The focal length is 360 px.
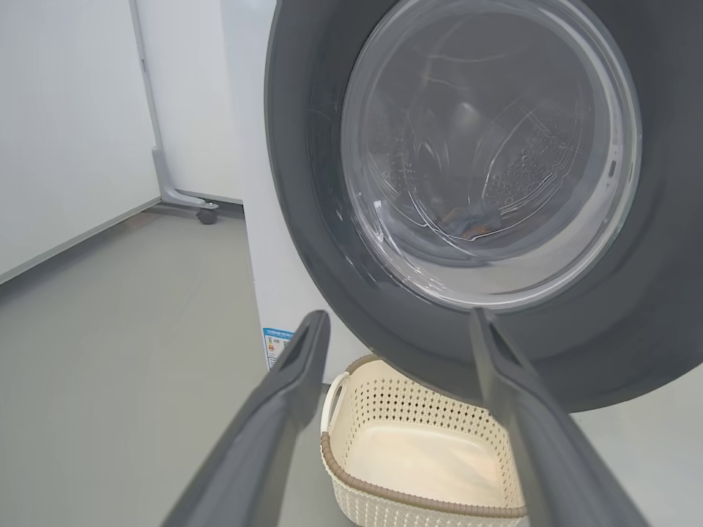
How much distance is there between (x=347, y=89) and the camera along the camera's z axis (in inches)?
14.92

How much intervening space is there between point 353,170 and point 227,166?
71.0cm

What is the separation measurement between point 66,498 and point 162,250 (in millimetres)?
566

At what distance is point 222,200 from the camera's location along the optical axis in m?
1.08

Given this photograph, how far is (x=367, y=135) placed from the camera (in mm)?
410

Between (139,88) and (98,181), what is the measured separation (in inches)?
10.30

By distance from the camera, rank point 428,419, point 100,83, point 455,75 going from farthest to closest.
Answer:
point 100,83 → point 428,419 → point 455,75

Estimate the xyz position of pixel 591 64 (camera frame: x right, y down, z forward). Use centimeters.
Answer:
(22.8, -19.2, 31.5)

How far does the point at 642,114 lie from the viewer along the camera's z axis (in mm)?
304

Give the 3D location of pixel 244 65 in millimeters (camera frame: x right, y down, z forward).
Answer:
(-109, -205, 386)

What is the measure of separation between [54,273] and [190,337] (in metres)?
0.34

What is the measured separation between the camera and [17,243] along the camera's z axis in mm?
773

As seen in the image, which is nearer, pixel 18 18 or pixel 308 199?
pixel 308 199

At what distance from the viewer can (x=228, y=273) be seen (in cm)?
83.2

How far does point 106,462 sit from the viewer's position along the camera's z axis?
449 mm

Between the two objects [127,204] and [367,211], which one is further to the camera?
[127,204]

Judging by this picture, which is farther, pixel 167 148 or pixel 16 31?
pixel 167 148

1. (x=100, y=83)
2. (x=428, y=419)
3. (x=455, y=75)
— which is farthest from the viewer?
(x=100, y=83)

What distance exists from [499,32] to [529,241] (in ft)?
0.74

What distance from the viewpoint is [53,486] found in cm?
41.5

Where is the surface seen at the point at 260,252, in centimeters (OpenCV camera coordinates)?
(-11.8, -1.5, 48.6)

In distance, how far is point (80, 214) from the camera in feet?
2.93

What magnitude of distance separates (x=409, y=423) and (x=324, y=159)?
0.39 metres
